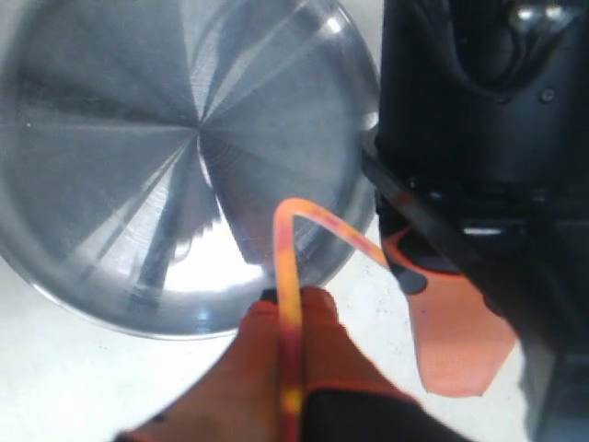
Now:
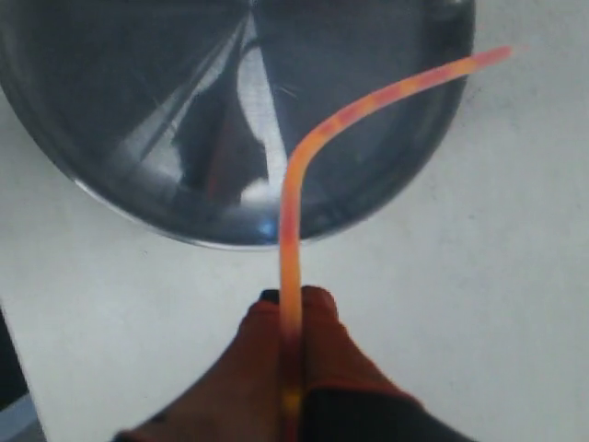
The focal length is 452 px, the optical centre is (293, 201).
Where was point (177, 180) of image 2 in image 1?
[132, 280]
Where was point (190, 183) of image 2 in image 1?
[145, 281]
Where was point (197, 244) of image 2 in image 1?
[152, 337]
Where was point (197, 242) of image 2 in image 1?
[152, 336]
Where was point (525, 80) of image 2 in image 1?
hidden
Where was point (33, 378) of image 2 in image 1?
out of view
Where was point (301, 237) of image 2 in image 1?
hidden
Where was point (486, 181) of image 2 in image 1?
hidden
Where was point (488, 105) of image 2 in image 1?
hidden
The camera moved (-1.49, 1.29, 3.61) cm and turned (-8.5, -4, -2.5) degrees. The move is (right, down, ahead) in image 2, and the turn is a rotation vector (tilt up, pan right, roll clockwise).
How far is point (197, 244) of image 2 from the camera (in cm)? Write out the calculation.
Match in image 1: (152, 337)
Lens distortion: small
Without the rotation = (152, 337) rotated by (8.5, 4, 2.5) degrees = (186, 259)
Shift in y = 259 − 244 = 15 px
Pixels from centre = 259 − 201 = 58 px
Depth = (focal length × move down − pixels from centre × move ahead) ÷ shift = (452 × 1.29 − 58 × 3.61) ÷ 15 = (583.08 − 209.38) ÷ 15 = 373.7 ÷ 15 = 24.9 cm
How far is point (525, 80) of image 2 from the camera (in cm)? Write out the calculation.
Match in image 1: hidden, so can't triangulate
Estimated depth ≈ 28.9 cm
